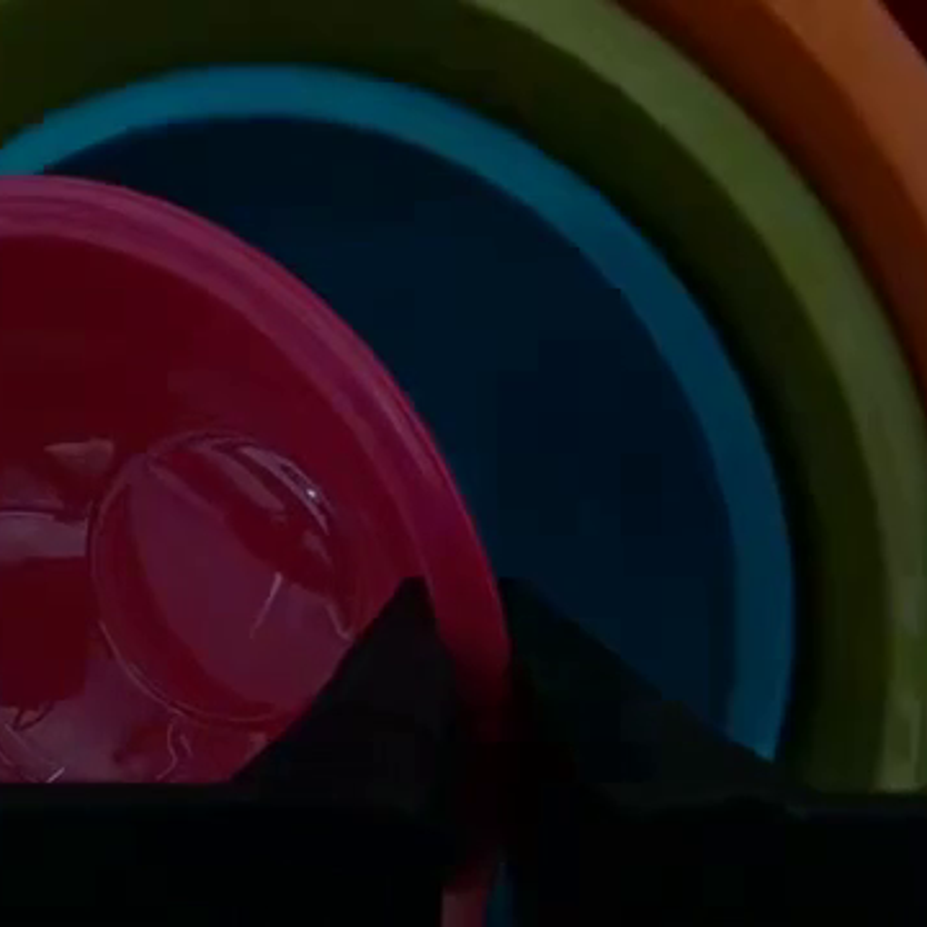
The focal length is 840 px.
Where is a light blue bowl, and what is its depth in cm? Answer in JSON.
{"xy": [518, 307], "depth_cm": 12.3}
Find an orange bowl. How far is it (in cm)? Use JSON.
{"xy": [817, 63], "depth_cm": 9.0}
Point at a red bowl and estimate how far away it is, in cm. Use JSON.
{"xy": [78, 498], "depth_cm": 13.5}
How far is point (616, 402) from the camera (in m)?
0.120
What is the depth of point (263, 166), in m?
0.125
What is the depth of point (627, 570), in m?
0.124
